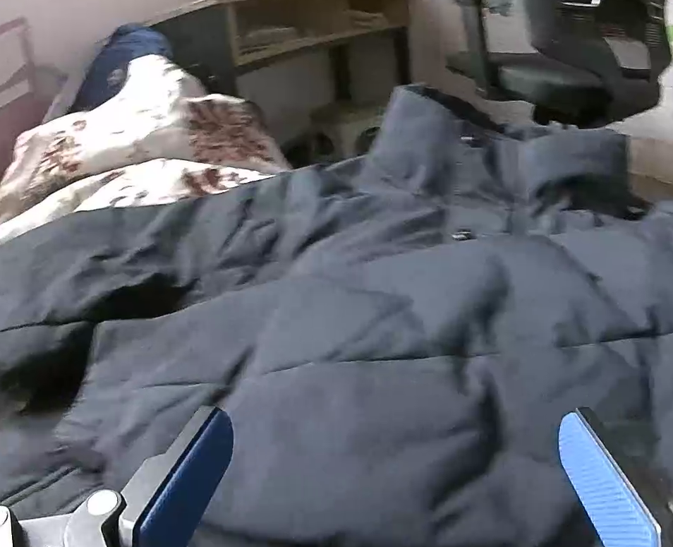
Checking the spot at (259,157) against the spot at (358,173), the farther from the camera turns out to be the spot at (259,157).
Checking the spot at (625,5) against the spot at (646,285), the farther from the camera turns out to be the spot at (625,5).
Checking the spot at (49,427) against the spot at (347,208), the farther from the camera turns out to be the spot at (347,208).
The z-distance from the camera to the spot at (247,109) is 67.1 cm.
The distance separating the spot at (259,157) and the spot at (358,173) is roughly 27.7 cm.
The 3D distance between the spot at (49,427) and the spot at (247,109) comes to 57.9 cm.
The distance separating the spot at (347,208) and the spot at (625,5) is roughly 82.3 cm.
